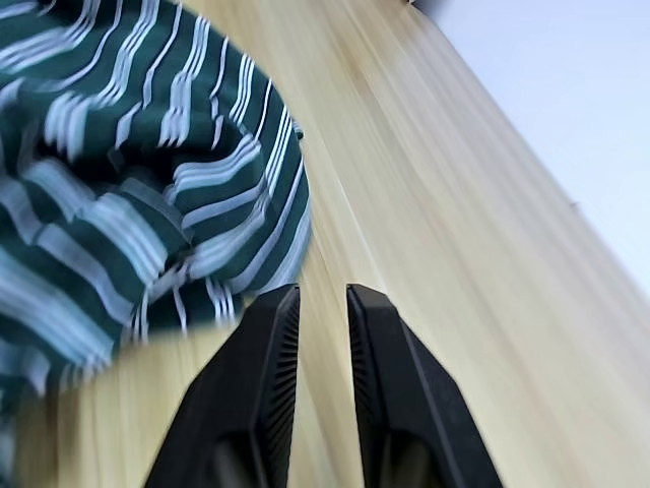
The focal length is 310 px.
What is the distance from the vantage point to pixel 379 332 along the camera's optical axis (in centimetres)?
6.8

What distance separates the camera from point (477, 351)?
231mm

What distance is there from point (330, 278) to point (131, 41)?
0.651 feet

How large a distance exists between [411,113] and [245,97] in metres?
0.264

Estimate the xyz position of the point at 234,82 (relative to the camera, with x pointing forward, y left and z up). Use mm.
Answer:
(226, 67, 132)

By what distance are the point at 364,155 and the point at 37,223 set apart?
24.9 centimetres

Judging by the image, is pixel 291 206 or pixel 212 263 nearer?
pixel 212 263

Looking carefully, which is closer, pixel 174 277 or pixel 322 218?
pixel 174 277

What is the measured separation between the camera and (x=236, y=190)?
6.58 inches

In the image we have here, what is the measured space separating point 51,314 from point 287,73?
0.291 metres

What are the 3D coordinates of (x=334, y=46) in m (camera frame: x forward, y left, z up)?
(0.403, -0.011, 0.283)

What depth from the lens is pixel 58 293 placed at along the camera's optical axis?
11.1cm

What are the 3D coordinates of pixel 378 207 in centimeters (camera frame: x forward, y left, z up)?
(26.4, -4.5, 4.7)

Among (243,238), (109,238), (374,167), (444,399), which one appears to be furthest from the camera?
(374,167)

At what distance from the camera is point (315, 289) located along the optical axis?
0.614 ft

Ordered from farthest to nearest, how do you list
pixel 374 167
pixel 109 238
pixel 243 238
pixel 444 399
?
pixel 374 167, pixel 243 238, pixel 109 238, pixel 444 399

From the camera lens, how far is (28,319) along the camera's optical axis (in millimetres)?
105

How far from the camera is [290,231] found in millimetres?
195

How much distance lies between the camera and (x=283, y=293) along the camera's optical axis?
86mm

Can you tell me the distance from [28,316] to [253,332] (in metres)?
0.093

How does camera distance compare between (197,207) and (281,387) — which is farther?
(197,207)

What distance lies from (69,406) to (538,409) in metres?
0.284

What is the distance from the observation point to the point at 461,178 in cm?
37.9
